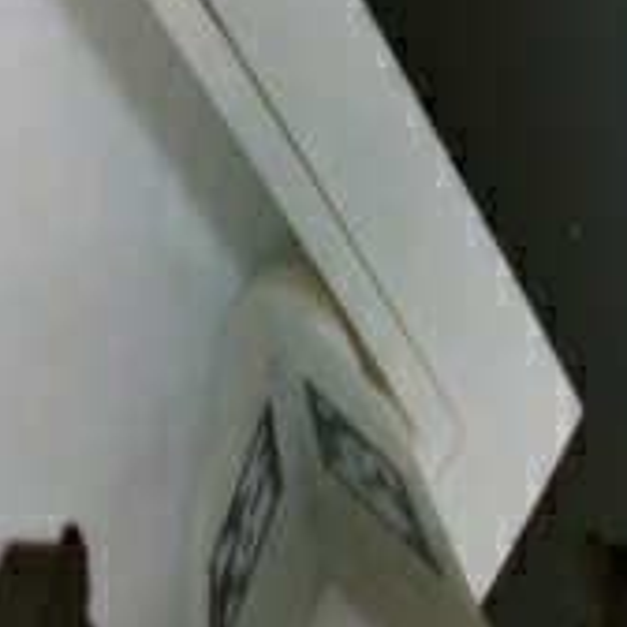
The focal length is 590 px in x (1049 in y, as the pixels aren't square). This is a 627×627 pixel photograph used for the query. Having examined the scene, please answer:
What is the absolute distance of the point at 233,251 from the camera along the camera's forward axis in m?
0.143

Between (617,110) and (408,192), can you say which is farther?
(617,110)

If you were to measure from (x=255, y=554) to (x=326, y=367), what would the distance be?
0.102ft

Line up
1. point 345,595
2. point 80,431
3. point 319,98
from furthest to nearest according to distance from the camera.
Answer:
point 80,431, point 319,98, point 345,595

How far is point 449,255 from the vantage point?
0.121 metres

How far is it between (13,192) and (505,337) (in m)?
0.111

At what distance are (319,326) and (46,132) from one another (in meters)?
0.067

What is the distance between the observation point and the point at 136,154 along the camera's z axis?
135 mm

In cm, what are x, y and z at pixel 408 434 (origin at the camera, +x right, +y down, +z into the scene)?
(2.0, 1.4, 12.6)

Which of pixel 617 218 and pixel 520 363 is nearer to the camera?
pixel 520 363

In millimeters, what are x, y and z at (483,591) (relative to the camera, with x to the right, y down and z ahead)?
(37, 34, 133)

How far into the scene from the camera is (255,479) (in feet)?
0.290

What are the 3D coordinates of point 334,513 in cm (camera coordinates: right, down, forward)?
(0.2, 1.4, 7.2)

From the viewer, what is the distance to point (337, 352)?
118 millimetres

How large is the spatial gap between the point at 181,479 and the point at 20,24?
2.79 inches

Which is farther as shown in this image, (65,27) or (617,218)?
(617,218)

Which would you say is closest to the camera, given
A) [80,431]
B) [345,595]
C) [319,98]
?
[345,595]

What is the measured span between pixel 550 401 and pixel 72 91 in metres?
0.112

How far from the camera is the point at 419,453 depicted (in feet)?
0.416

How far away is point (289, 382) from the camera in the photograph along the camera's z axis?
0.299 feet

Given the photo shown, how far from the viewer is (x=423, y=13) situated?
0.142 m

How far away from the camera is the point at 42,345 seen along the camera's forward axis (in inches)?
5.47
